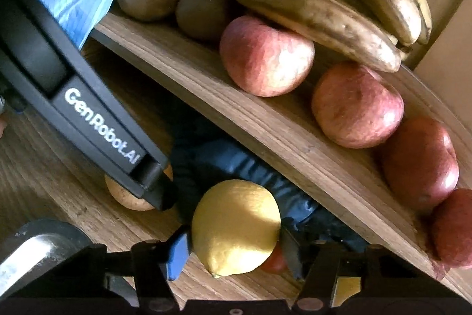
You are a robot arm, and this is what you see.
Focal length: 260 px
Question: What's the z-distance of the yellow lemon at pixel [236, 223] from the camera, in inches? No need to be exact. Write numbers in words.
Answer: five inches

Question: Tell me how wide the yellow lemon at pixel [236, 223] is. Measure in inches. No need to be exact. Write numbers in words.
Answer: two inches

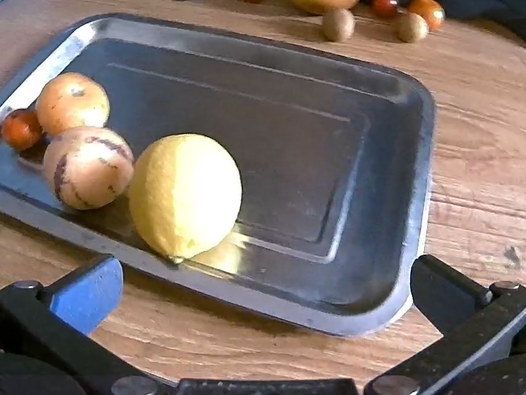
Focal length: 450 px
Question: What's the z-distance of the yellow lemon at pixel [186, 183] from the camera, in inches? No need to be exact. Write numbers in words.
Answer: eight inches

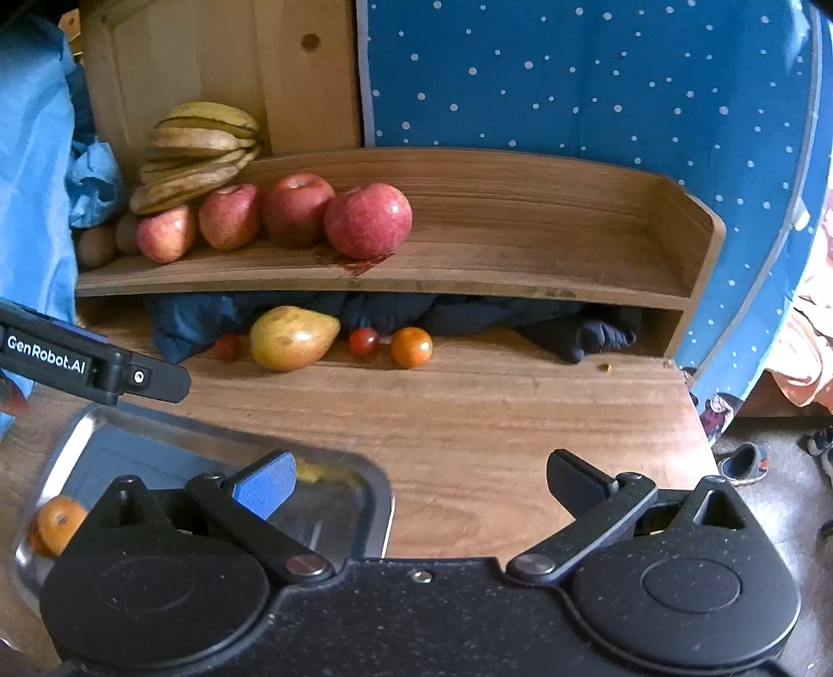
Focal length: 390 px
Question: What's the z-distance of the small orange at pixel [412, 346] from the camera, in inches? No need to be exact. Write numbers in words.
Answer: twelve inches

